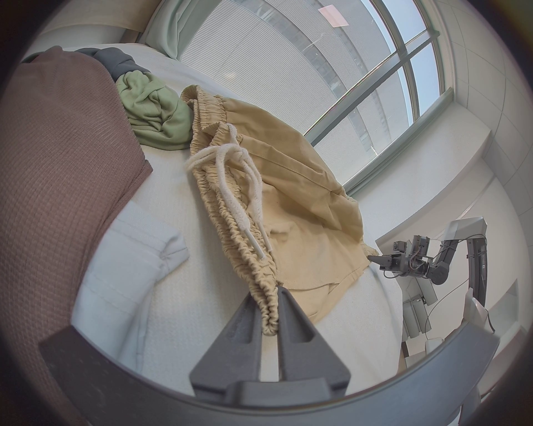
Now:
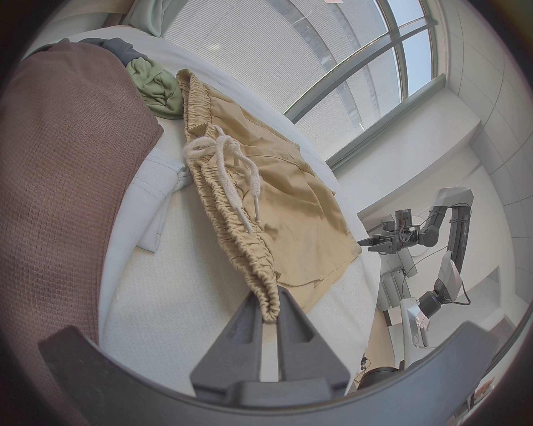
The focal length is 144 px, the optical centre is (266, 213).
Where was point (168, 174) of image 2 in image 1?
[147, 253]
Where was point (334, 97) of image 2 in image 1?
[345, 123]
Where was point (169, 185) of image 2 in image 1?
[148, 274]
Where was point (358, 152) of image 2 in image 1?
[372, 177]
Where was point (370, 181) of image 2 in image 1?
[386, 207]
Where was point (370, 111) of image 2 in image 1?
[380, 134]
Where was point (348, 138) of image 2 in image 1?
[361, 164]
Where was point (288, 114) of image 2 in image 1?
hidden
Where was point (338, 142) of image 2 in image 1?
[351, 168]
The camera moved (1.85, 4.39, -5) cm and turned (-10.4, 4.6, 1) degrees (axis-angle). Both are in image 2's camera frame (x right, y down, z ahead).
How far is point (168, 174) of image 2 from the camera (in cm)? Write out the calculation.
In image 1: (147, 253)
Lens distortion: too large to triangulate
Estimated depth ≈ 10.6 cm
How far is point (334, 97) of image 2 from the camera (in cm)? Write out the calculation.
In image 1: (345, 123)
Lens distortion: too large to triangulate
Estimated depth ≈ 114.1 cm
